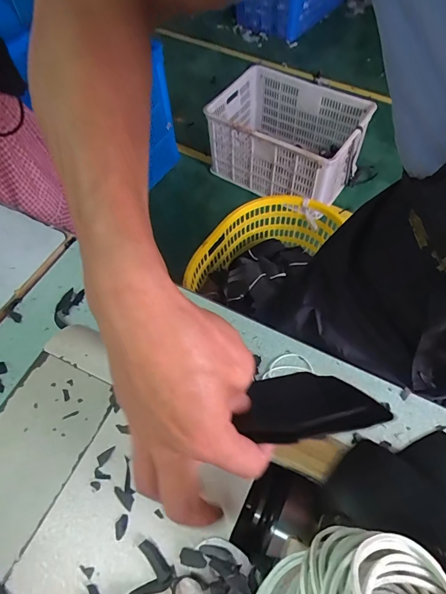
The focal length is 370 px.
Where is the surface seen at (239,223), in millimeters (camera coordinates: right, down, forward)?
(57, -249, 1250)

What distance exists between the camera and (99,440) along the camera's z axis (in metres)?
0.299

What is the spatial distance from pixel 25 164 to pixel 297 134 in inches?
50.55

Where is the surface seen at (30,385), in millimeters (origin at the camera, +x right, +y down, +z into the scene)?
(-170, 78, 325)

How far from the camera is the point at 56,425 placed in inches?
12.12

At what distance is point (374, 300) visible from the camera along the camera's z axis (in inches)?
18.67

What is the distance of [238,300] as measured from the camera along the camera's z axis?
1110 mm

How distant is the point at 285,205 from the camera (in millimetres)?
1258

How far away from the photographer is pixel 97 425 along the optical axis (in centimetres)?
30.6

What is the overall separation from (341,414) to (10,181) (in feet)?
2.399

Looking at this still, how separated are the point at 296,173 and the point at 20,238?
1.116 m

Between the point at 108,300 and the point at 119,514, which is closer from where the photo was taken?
the point at 108,300

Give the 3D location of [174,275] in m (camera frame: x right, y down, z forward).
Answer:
(-0.198, -0.087, 1.516)

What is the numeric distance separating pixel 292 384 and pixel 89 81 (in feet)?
0.849

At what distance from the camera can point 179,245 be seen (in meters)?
1.533

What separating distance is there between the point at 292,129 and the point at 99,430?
5.512 ft

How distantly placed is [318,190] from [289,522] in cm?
123.9

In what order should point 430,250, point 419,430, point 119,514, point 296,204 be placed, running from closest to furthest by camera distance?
point 119,514
point 430,250
point 419,430
point 296,204

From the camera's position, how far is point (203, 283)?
1210 millimetres

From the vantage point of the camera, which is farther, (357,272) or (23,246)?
(23,246)

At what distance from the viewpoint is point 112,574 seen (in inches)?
10.00

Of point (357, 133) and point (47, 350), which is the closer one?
point (47, 350)

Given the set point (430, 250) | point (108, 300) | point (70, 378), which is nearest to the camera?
point (108, 300)
